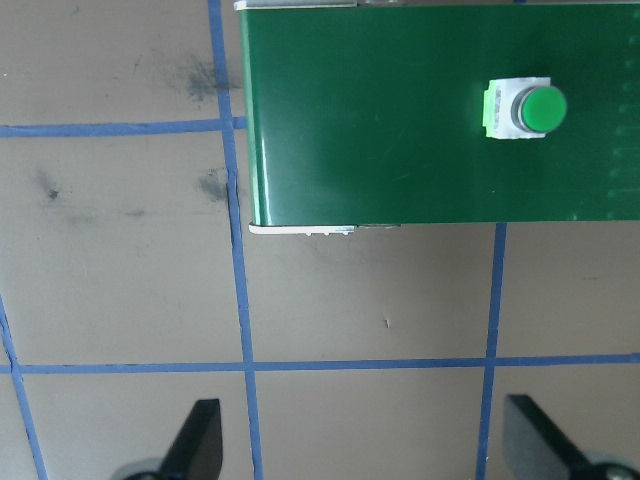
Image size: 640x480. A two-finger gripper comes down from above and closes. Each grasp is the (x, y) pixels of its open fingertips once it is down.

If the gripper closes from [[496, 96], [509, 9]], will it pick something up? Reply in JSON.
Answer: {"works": false, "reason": "finger_hits_object"}

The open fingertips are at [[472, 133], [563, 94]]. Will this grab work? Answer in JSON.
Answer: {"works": true}

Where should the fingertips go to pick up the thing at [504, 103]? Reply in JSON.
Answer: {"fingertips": [[514, 154], [525, 59]]}

